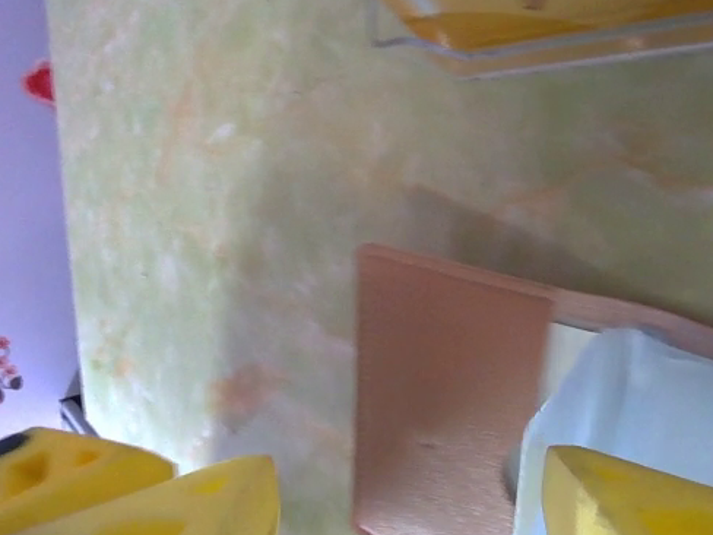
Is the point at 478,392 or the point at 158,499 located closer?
the point at 158,499

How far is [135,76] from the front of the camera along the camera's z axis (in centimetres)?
34.6

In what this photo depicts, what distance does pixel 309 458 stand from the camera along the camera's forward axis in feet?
0.826

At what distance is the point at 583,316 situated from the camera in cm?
13.8

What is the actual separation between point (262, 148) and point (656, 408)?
0.184 meters

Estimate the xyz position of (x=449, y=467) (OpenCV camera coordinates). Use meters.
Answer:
(0.028, 0.061, 0.173)

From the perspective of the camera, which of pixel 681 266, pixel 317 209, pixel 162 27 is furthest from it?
pixel 162 27

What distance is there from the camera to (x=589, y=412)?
130 millimetres

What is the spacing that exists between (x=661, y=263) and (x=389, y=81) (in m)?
0.101

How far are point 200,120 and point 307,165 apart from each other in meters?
0.094

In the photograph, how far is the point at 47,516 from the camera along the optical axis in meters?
0.135

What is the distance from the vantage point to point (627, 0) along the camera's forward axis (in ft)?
0.345

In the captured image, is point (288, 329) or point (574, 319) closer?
point (574, 319)

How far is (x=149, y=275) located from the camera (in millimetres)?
372

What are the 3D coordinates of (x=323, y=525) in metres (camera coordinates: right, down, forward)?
(-0.014, 0.112, 0.251)

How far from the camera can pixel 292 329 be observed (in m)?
0.248

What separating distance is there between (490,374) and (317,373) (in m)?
0.097

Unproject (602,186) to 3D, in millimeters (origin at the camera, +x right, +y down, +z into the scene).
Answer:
(58, -19, 130)

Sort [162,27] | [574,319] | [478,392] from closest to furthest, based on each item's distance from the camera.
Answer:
1. [574,319]
2. [478,392]
3. [162,27]

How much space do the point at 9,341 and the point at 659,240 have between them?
0.617 m

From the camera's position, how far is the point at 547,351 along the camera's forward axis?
0.472ft

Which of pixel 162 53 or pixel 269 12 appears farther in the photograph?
pixel 162 53

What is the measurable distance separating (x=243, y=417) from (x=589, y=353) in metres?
0.209
